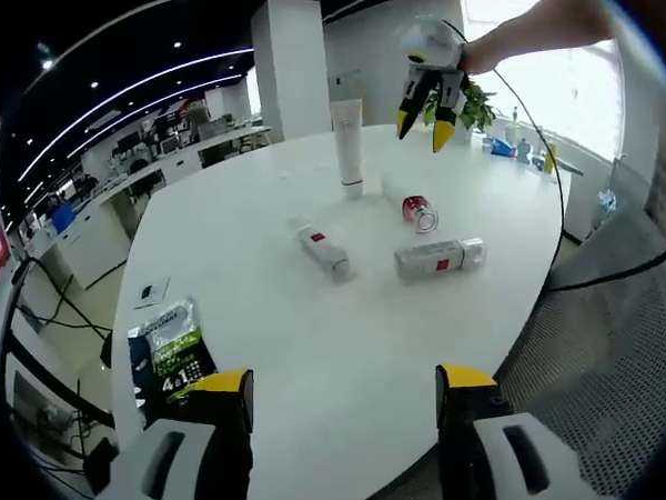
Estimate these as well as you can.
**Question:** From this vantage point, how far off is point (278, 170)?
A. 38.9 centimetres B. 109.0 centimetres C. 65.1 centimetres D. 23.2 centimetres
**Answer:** C

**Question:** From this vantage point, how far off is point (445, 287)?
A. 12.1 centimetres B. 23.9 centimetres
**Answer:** B

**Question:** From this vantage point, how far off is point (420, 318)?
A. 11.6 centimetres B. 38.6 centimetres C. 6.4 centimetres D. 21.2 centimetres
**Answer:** D

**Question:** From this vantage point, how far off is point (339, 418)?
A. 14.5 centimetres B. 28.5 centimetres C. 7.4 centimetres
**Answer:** A

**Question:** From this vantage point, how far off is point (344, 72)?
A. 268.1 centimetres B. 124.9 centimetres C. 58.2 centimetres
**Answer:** A

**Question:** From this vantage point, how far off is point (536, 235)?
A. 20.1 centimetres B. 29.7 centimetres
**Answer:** B

